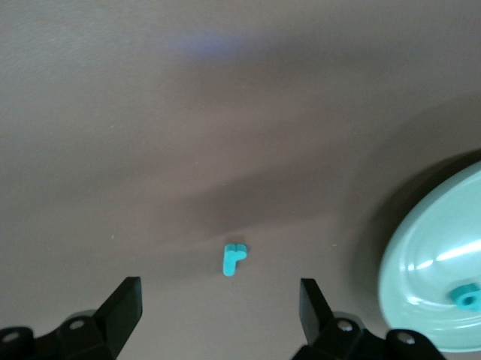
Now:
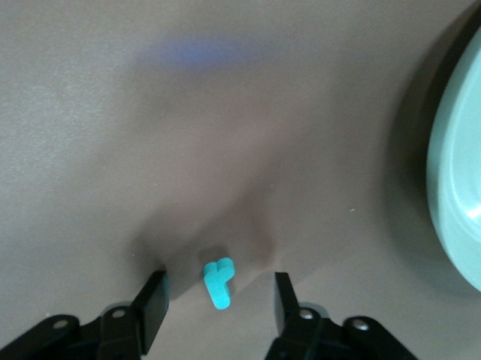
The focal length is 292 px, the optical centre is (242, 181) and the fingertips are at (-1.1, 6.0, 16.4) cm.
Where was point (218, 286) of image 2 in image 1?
[231, 260]
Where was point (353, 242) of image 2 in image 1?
[325, 265]
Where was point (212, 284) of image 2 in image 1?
[228, 258]
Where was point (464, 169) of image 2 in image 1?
[412, 248]
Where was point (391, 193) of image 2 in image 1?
[362, 245]
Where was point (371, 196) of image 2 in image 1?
[350, 242]
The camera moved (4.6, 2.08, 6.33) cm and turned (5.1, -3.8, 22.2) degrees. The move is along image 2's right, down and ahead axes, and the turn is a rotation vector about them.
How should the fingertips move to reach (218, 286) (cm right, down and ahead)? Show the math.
Same point in image 1: (231, 260)
Lens distortion: small
Corrected for the turn = (231, 260) rotated by (-5.1, 3.8, -22.2) degrees = (287, 283)
Parallax in x = 287 − 218 = 69 px
Pixels from centre = 287 − 242 = 45 px
Depth = (focal length × move right − pixels from centre × move ahead) / parallax = (292 × 4.6 − 45 × 6.33) / 69 = (1343.2 − 284.85) / 69 = 1058.35 / 69 = 15.3 cm
Right of the camera = (x − centre x) × depth / focal length = (218 − 242) × 15.3 / 292 = -1.3 cm
Down from the camera = (y − centre y) × depth / focal length = (286 − 181) × 15.3 / 292 = 5.5 cm
From the fingertips = (right, down, depth) − fingertips = (-1.3, 5.5, 15.3) − (-1.1, 6.0, 16.4) = (-0.2, -0.5, -1.1) cm
Would closing now pinch that exact spot? yes
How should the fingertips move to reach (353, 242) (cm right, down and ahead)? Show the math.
Same point in image 1: (325, 265)
Lens distortion: small
Corrected for the turn = (325, 265) rotated by (-5.1, 3.8, -22.2) degrees = (381, 252)
Parallax in x = 381 − 353 = 28 px
Pixels from centre = 381 − 242 = 139 px
Depth = (focal length × move right − pixels from centre × move ahead) / parallax = (292 × 4.6 − 139 × 6.33) / 28 = (1343.2 − 879.87) / 28 = 463.33 / 28 = 16.5 cm
Right of the camera = (x − centre x) × depth / focal length = (353 − 242) × 16.5 / 292 = 6.3 cm
Down from the camera = (y − centre y) × depth / focal length = (242 − 181) × 16.5 / 292 = 3.4 cm
From the fingertips = (right, down, depth) − fingertips = (6.3, 3.4, 16.5) − (-1.1, 6.0, 16.4) = (7.4, -2.6, 0.1) cm
Would closing now pinch that exact spot? no
